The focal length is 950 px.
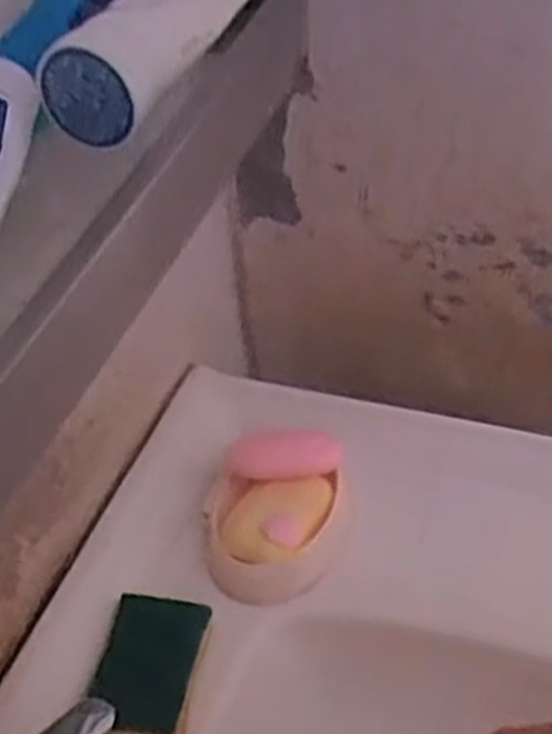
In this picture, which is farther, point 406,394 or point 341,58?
point 406,394

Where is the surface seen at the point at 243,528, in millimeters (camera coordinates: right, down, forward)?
(-22, 107, 621)

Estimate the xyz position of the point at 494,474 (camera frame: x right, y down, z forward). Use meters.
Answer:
(0.154, 0.076, 0.668)

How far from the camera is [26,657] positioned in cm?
56.8

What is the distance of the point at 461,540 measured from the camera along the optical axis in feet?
2.112

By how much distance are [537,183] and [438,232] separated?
8.2 cm

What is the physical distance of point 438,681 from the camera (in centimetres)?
59.9

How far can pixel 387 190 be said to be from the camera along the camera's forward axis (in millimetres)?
692

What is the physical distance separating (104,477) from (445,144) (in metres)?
0.312

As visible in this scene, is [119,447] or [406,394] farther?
[406,394]

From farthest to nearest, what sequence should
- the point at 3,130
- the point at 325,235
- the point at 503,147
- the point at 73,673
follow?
the point at 325,235 → the point at 503,147 → the point at 73,673 → the point at 3,130

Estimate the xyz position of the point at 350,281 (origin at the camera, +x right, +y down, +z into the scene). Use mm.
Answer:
(58, -64, 763)

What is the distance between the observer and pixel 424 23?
610mm

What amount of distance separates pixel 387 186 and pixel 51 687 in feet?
1.326

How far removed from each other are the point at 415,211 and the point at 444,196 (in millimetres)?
25

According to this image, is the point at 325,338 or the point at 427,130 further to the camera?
the point at 325,338

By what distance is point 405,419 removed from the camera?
703mm

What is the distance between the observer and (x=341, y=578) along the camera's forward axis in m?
0.622

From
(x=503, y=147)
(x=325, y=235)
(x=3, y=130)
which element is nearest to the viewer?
(x=3, y=130)

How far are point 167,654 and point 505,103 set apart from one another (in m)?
0.400

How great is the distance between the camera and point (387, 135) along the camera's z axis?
66.2 centimetres

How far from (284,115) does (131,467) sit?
26.0cm

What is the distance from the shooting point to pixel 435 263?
72.3 cm
